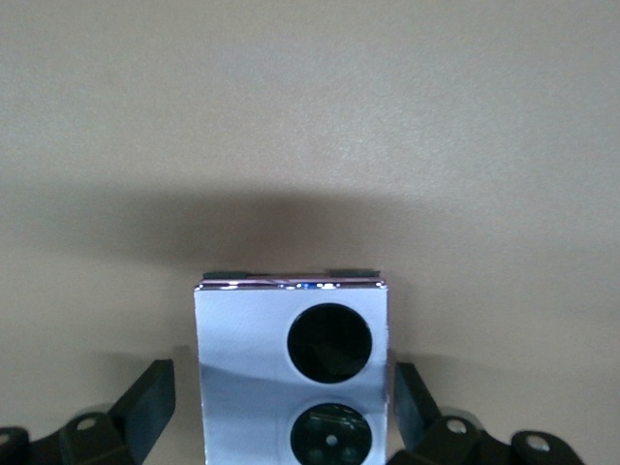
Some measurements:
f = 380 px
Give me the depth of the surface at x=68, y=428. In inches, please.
Around 4.0 inches.
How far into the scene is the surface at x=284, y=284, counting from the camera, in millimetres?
Around 144 millimetres.
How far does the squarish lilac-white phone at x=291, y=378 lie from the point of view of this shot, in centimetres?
Around 14.3 centimetres.
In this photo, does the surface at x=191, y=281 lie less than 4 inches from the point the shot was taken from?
No.
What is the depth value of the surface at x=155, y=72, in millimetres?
Around 148 millimetres.
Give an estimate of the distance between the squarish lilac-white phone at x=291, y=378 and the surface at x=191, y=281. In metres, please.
Around 0.058 metres.
